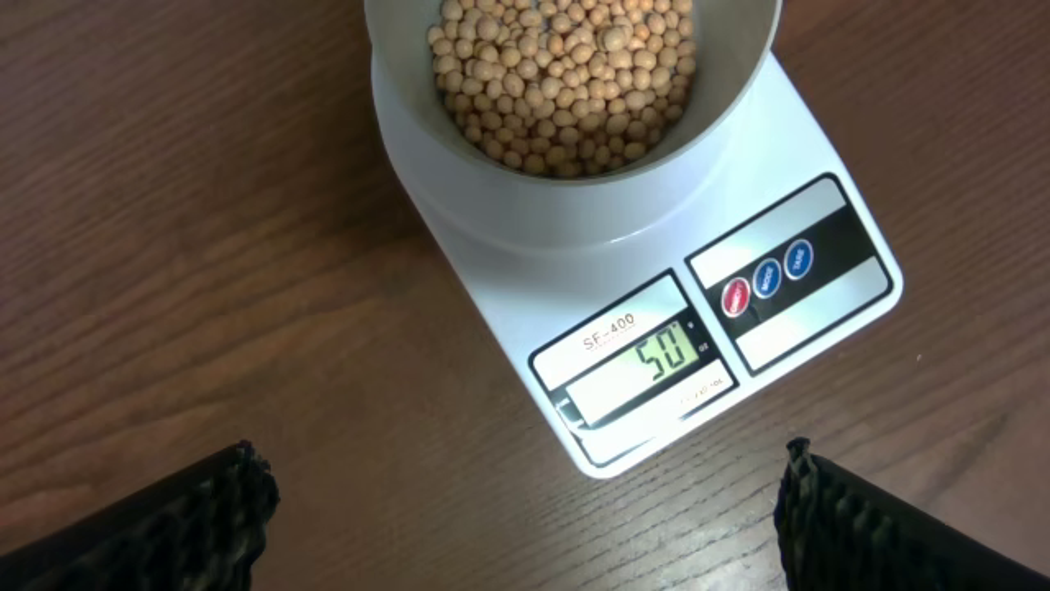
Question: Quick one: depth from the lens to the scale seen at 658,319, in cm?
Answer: 21.0 cm

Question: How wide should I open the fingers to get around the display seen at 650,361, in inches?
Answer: 0.7 in

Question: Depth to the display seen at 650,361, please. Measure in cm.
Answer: 21.1 cm

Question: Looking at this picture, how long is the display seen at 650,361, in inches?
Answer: 2.0 in

